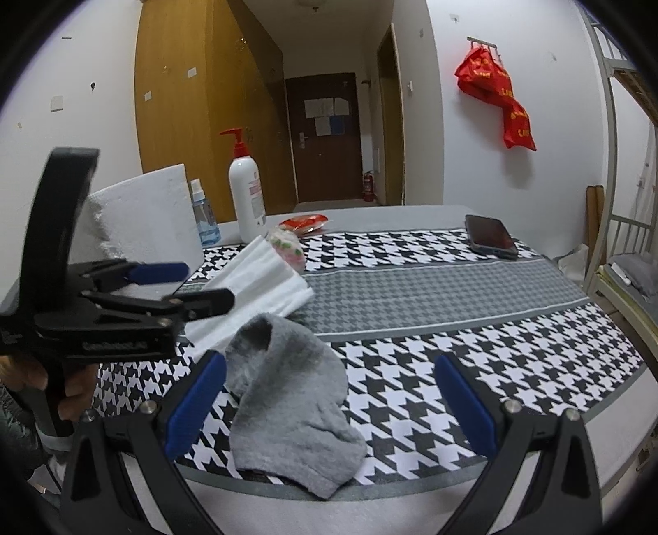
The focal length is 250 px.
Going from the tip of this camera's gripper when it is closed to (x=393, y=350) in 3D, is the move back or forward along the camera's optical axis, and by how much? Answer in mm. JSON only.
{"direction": "forward", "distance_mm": 55}

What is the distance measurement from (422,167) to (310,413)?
5.529ft

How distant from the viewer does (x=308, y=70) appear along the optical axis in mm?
2765

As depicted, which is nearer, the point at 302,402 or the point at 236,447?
the point at 236,447

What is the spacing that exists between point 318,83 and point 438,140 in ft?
9.405

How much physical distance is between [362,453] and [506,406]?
7.5cm

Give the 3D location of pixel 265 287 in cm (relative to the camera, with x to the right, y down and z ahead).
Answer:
(-5.5, 0.6, 21.0)

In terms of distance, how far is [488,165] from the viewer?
108.3cm

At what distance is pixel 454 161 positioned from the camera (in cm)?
110.3

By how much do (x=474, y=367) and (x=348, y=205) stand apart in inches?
133.69

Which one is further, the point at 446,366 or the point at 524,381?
the point at 524,381

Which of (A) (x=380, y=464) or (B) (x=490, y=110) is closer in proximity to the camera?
(A) (x=380, y=464)

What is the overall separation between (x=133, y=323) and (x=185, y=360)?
11.1 centimetres

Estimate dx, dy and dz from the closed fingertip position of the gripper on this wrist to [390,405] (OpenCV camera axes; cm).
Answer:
(3.8, 4.3, 1.4)

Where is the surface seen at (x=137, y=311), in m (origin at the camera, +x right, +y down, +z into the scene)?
(-0.106, 0.018, 0.108)

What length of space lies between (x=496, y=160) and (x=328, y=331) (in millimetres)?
1444

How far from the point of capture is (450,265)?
0.290 meters

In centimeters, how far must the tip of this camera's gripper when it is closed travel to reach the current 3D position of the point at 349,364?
5.7

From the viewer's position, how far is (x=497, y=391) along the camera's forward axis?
0.134 meters

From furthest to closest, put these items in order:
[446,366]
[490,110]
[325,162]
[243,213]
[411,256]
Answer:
[325,162] → [490,110] → [243,213] → [411,256] → [446,366]

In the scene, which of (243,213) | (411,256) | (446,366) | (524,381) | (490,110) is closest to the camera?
(446,366)

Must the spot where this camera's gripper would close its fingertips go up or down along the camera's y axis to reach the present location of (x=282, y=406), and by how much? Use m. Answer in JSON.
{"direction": "down", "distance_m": 0.042}

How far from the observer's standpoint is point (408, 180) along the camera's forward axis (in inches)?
71.79

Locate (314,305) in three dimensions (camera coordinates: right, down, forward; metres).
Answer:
(-0.015, 0.025, 0.247)

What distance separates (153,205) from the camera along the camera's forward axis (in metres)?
0.243

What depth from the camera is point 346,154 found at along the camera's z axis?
3.453 metres

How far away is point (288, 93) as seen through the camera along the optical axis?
2.959 metres
